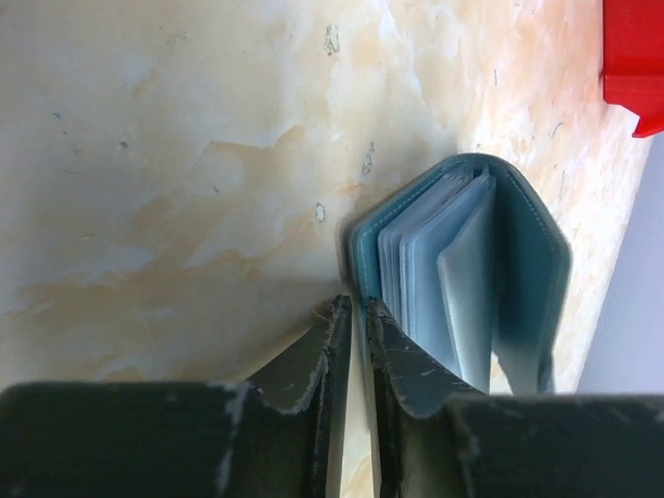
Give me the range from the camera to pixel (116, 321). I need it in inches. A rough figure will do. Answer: Maybe 4 in.
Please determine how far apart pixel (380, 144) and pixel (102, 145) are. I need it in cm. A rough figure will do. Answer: approx 9 cm
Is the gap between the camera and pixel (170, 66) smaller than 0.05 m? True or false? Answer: False
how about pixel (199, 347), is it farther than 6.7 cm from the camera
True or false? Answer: True
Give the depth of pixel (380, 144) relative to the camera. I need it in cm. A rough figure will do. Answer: Approximately 15 cm.
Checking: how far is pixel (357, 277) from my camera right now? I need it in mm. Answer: Maybe 146 mm.
